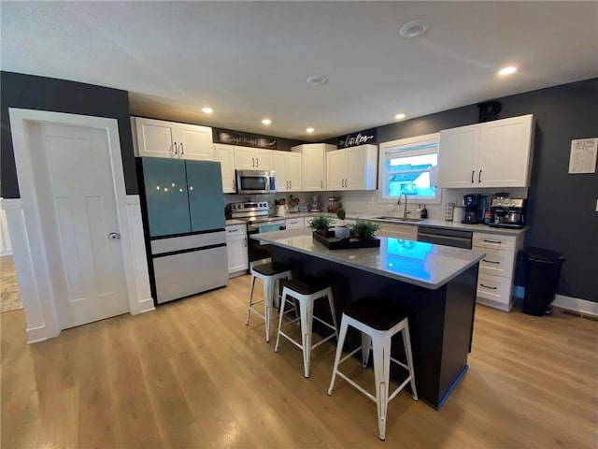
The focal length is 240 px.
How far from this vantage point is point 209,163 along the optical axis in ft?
11.0

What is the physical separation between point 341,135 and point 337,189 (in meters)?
1.12

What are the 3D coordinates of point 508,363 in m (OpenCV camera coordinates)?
(1.72, 1.14, 2.00)

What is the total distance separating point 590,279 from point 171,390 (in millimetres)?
4309

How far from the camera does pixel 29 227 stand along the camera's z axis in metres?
2.34

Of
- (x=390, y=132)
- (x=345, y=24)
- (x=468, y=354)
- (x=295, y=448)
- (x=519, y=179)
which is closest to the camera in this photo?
(x=295, y=448)

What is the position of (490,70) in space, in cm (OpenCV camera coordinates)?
(180, -145, 230)

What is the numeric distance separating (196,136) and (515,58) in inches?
143

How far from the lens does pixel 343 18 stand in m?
1.56

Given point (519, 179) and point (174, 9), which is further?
point (519, 179)

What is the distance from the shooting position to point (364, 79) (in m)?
2.45

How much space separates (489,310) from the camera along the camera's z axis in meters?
2.88

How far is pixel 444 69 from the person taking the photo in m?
2.27

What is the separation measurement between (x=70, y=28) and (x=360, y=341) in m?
3.11

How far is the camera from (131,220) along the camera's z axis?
9.21 feet

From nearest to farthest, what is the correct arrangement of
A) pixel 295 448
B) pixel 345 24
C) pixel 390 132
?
pixel 295 448
pixel 345 24
pixel 390 132

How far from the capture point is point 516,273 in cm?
311

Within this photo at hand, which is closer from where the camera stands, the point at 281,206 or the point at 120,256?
the point at 120,256

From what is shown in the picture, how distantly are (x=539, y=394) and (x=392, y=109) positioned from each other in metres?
3.31

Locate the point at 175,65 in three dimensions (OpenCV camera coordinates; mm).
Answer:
(-1071, -1378, 2109)

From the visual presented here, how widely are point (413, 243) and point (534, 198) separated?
79.9 inches

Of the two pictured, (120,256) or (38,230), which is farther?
(120,256)

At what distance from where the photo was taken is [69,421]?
5.18ft
